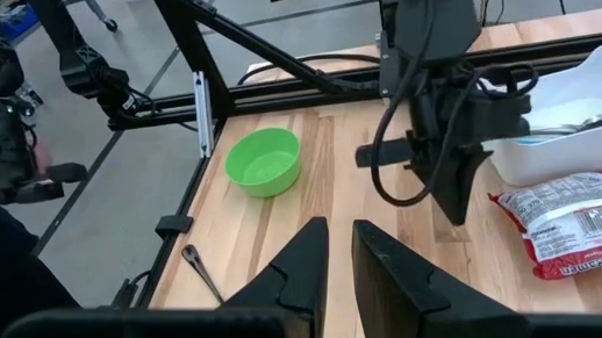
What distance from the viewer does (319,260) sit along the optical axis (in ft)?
0.252

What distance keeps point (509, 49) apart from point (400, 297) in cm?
68.6

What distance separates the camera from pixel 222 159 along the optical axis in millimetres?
658

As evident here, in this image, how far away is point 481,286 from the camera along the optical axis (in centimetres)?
39.5

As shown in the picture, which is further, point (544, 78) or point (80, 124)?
point (80, 124)

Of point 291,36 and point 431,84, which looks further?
point 291,36

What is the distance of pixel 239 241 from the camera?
0.527 m

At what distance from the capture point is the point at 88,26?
4110 millimetres

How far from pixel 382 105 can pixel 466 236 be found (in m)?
0.283

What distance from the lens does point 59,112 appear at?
2936mm

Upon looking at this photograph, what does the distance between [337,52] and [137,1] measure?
4.274 m

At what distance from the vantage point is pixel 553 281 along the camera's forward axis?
0.378 meters

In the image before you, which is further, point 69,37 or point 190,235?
point 69,37

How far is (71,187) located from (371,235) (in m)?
2.515

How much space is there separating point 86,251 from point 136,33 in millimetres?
2573

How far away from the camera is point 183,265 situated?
0.524m

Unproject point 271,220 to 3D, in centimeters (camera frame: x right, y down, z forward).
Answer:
(-4.2, 7.3, 53.7)

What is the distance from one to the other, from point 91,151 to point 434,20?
2587 mm

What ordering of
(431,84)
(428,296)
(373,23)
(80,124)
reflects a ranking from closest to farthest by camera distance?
(428,296)
(431,84)
(373,23)
(80,124)

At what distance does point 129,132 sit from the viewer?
8.057 feet

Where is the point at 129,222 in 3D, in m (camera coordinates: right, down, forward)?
(-0.849, 0.265, 1.865)

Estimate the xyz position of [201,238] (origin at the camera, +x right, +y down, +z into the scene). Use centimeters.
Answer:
(-14.5, 10.2, 54.8)

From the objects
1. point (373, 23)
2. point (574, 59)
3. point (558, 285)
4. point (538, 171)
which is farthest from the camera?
point (373, 23)
